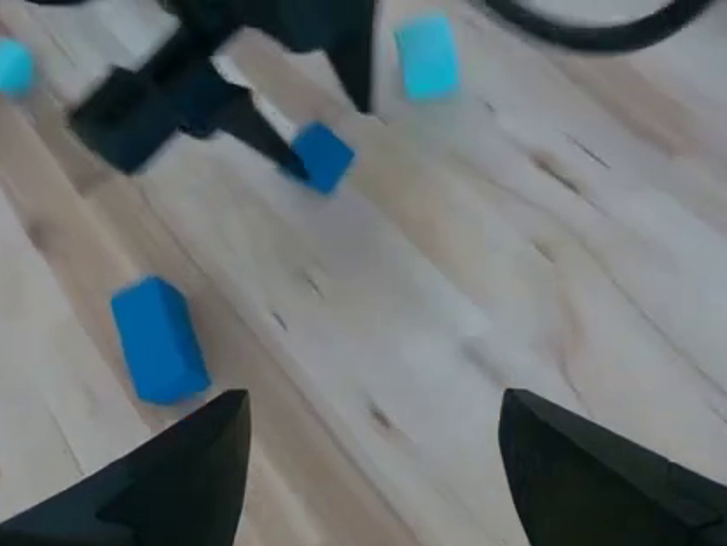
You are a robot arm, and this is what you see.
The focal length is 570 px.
Q: If the blue bar block @ <6, 69> were moved slightly rightward in the frame, would it get farther from the dark blue block @ <320, 147> in the image? Return JSON.
A: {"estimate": "no"}
Q: Which side of the blue bar block @ <6, 69>, right or left from the camera's view, is nearer to the dark blue block @ <320, 147> for a hand to reach in? Return JSON.
A: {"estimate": "right"}
